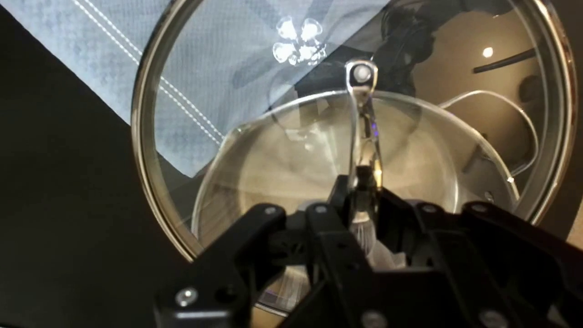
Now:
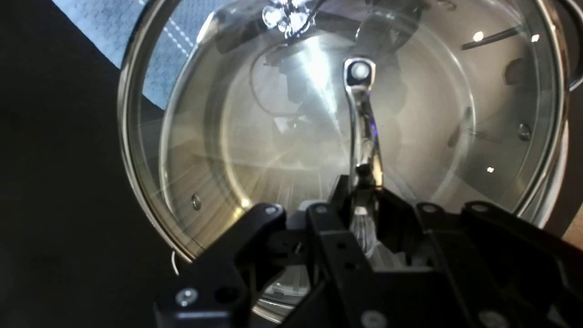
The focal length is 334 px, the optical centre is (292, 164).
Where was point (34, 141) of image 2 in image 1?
[86, 207]
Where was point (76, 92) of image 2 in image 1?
[120, 167]
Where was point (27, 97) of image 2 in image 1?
[80, 172]
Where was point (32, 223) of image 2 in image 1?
[85, 274]
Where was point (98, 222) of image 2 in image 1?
[139, 272]
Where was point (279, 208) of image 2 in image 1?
on the gripper
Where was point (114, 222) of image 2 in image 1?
[153, 271]
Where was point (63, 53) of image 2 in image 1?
[109, 137]
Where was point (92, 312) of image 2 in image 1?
out of view
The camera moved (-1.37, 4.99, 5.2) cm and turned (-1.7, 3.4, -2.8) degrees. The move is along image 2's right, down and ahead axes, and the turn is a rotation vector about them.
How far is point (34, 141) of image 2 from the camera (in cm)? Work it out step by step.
In image 1: (86, 207)
Lens distortion: small
Corrected for the turn = (86, 207) rotated by (1.7, -3.4, 2.8) degrees = (57, 188)
Shift in y = 188 - 141 = 47 px
Pixels from centre = 188 - 164 = 24 px
Depth = (focal length * move down - pixels from centre * move ahead) / shift = (334 * 4.99 - 24 * 5.2) / 47 = (1666.66 - 124.8) / 47 = 1541.86 / 47 = 32.8 cm
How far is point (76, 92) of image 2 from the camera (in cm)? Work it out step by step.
In image 1: (120, 167)
Lens distortion: small
Corrected for the turn = (120, 167) rotated by (1.7, -3.4, 2.8) degrees = (94, 148)
Shift in y = 148 - 92 = 56 px
Pixels from centre = 148 - 164 = -16 px
Depth = (focal length * move down - pixels from centre * move ahead) / shift = (334 * 4.99 - (-16) * 5.2) / 56 = (1666.66 - (-83.2)) / 56 = 1749.86 / 56 = 31.2 cm
